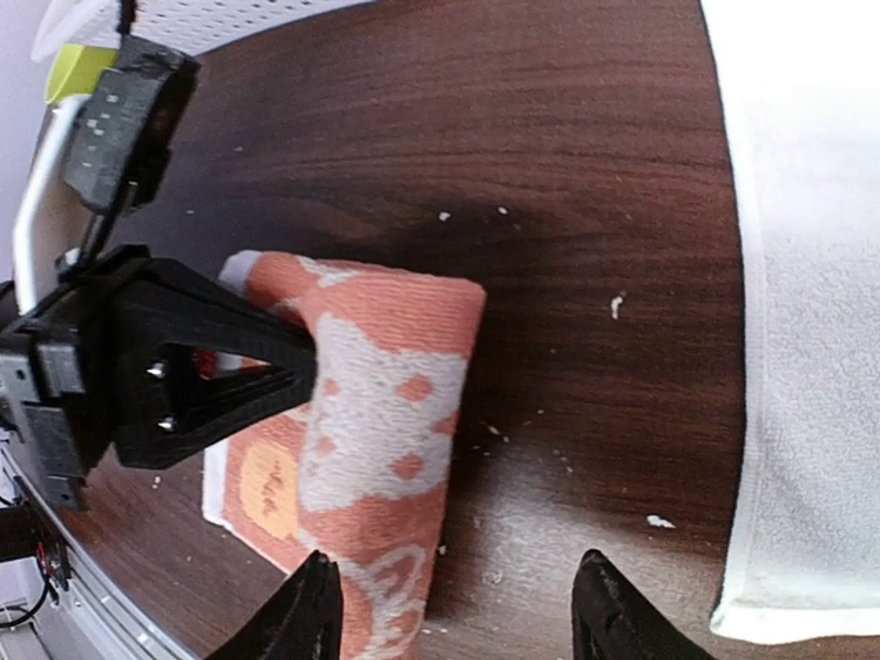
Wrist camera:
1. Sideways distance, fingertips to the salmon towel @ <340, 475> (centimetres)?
2.8 to the left
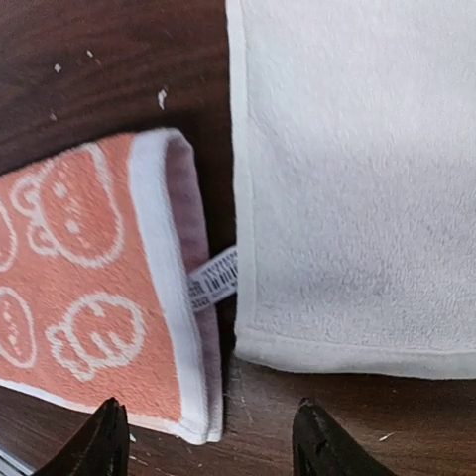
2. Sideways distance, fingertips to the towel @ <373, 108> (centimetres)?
5.2 to the right
